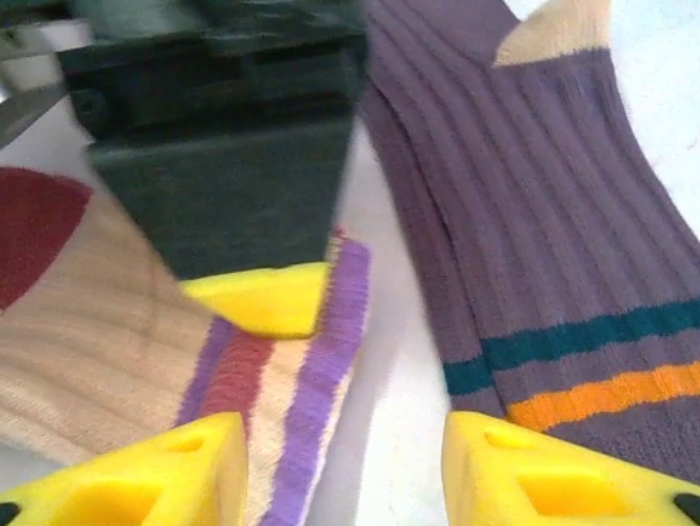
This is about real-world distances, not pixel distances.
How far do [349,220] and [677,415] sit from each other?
11.3cm

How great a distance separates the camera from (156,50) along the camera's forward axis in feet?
0.356

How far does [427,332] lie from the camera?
0.178 metres

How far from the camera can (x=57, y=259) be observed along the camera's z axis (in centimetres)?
17.2

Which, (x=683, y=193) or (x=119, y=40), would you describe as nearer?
(x=119, y=40)

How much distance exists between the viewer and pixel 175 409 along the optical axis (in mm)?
152

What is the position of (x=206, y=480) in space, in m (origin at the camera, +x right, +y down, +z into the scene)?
(-0.018, 0.027, 0.071)

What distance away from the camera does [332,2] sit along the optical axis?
0.265ft

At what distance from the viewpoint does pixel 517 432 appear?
0.272ft

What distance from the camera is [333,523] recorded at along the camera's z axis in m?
0.151

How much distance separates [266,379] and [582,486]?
87mm

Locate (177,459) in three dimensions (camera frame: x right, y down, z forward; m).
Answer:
(-0.023, 0.026, 0.075)

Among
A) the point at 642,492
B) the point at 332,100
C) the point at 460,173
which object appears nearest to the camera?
the point at 642,492

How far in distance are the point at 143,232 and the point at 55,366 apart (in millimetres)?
58

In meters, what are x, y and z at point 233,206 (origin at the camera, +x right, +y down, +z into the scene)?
(-0.024, -0.012, 0.117)

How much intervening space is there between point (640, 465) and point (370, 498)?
0.071 metres

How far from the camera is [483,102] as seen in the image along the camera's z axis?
21.0 centimetres

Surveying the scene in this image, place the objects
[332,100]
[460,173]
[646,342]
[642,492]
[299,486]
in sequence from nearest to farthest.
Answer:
[642,492] < [332,100] < [299,486] < [646,342] < [460,173]

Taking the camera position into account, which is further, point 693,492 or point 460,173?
point 460,173

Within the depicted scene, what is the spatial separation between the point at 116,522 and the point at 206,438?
1.5 cm

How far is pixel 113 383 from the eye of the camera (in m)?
0.152

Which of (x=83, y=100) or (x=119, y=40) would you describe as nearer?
(x=119, y=40)

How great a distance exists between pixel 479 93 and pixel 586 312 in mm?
91
